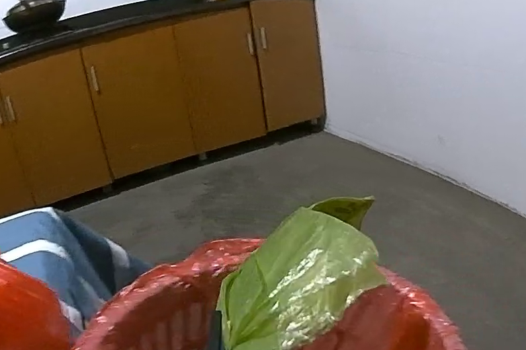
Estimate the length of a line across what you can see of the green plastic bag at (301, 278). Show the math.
Actual span ~ 4.5 cm
Edges: (224, 342), (359, 231)
Span in the image = sqrt((359 - 224)**2 + (342 - 231)**2) = 175 px
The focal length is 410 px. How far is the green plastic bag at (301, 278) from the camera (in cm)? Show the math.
Depth = focal length * actual span / span in the image = 410 * 4.5 / 175 = 10.5 cm
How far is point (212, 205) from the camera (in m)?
1.606
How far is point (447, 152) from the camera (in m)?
1.449
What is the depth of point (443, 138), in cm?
144.1
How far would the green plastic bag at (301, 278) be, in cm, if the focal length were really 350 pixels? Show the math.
Depth = focal length * actual span / span in the image = 350 * 4.5 / 175 = 9.0 cm
